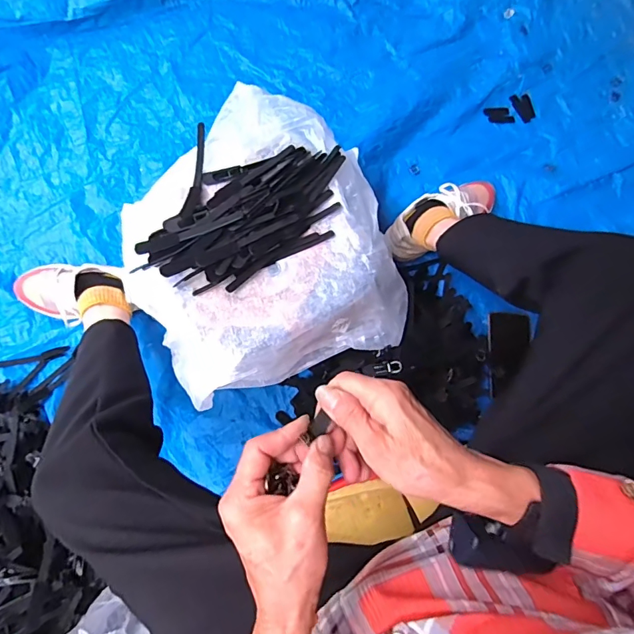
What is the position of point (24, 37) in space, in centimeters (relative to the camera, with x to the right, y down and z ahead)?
(-63.3, -60.5, 93.2)

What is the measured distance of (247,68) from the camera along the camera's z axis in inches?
37.56

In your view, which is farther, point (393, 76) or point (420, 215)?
point (393, 76)

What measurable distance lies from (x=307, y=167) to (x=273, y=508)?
0.46 m

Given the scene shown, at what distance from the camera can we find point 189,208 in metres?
0.59

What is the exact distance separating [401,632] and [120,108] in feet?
3.39

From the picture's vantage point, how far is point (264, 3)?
39.29 inches

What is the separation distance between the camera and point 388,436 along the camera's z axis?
28.8cm

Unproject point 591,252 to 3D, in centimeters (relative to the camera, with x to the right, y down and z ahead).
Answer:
(29.8, -7.1, 47.8)

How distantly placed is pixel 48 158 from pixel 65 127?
0.257 ft

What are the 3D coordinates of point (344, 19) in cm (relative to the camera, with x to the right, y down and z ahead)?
(6.4, -68.3, 98.6)

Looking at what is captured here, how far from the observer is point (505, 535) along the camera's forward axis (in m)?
0.31

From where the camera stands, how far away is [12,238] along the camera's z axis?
871 millimetres

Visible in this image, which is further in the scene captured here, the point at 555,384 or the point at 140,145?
the point at 140,145

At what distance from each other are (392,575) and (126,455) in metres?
0.30

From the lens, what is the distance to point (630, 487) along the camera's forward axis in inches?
11.45

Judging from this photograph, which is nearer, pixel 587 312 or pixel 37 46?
pixel 587 312

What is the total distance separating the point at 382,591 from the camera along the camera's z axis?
351 mm

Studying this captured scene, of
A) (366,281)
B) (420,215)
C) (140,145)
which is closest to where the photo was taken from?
(366,281)

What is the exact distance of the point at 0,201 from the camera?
34.83 inches

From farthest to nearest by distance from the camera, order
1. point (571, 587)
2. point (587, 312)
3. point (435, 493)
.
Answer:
point (587, 312) → point (571, 587) → point (435, 493)

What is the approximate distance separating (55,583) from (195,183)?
0.61m

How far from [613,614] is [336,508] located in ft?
0.85
